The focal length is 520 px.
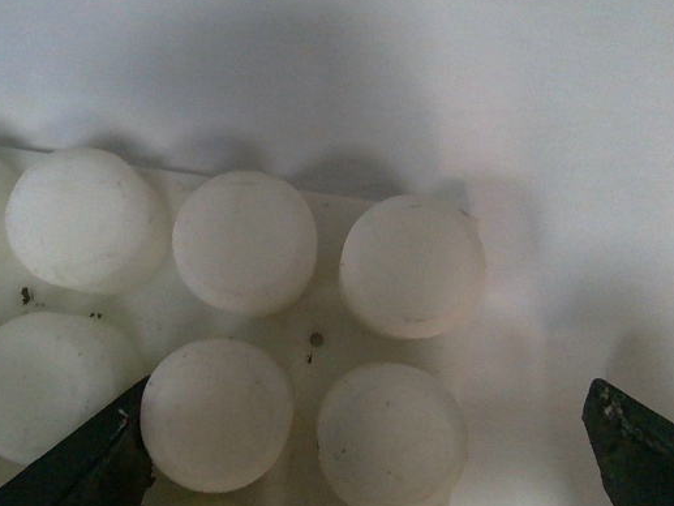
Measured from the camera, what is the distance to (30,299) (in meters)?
0.105

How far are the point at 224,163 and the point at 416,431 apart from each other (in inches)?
2.82

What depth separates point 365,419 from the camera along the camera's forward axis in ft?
0.282

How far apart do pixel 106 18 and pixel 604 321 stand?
0.134 metres

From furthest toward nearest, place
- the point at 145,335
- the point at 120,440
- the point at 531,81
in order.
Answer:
the point at 531,81
the point at 145,335
the point at 120,440

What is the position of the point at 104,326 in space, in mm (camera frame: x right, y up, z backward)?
(-46, -14, -99)

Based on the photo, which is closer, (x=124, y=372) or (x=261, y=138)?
(x=124, y=372)

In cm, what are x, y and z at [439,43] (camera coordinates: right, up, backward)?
(2.4, 4.9, -12.6)

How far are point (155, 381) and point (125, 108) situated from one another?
68 millimetres

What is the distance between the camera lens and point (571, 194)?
11.9cm

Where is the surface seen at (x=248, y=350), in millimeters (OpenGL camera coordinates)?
(-15, -17, -87)

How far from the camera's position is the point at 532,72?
0.125 metres

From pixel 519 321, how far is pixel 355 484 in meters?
0.052

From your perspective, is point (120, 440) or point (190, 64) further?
point (190, 64)

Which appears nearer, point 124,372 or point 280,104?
point 124,372

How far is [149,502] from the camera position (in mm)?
94

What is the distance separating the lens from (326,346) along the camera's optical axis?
0.344 ft

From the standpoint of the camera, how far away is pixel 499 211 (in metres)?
0.118

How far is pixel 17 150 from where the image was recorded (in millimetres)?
113

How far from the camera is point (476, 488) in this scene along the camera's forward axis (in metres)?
0.106

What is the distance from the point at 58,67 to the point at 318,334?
88 mm

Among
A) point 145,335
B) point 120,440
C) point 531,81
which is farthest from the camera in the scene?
point 531,81

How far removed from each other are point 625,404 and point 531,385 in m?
0.022
